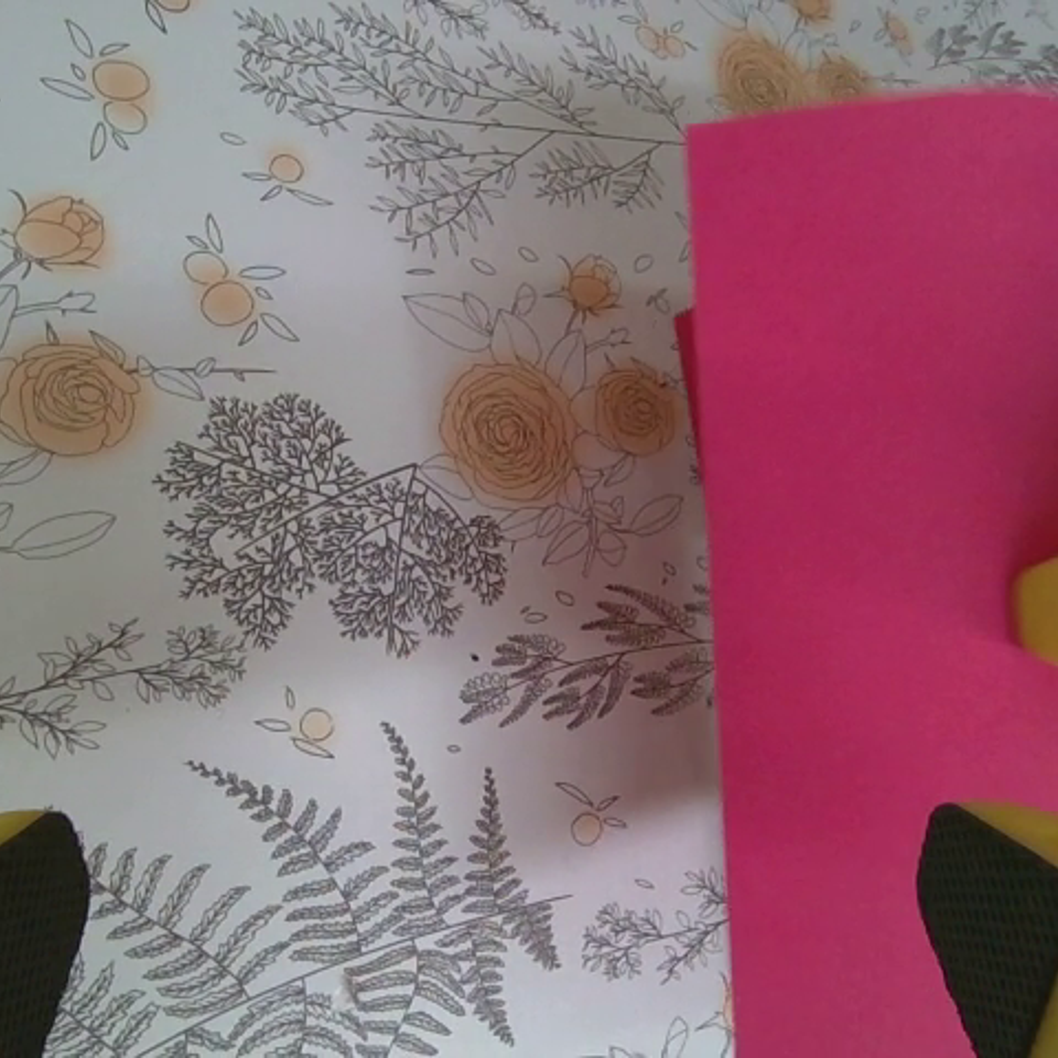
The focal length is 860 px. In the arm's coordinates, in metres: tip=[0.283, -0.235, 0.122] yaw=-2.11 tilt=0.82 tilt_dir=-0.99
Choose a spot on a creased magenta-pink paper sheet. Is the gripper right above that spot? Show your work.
Creased magenta-pink paper sheet: pixel (920, 419)
Where the gripper would land: (294, 807)
Gap right in the image ~ 0.096 m
Gap up in the image ~ 0.071 m
Image right, in the arm's axes = (cos(yaw), sin(yaw)) = (cos(-2.11), sin(-2.11)) = (-0.513, -0.858)
Image up, in the arm's axes = (-sin(yaw), cos(yaw)) = (0.858, -0.513)
Move = gap right * image right + gap up * image up = 0.096 * (-0.513, -0.858) + 0.071 * (0.858, -0.513) = (0.012, -0.119) m
New position = tip + move = (0.283, -0.235) + (0.012, -0.119) = (0.295, -0.354) m
Length of the move = sqrt(0.012**2 + (-0.119)**2) = 0.120 m
Lined up (within 0.02 m)? 0.120 >= 0.02, so no
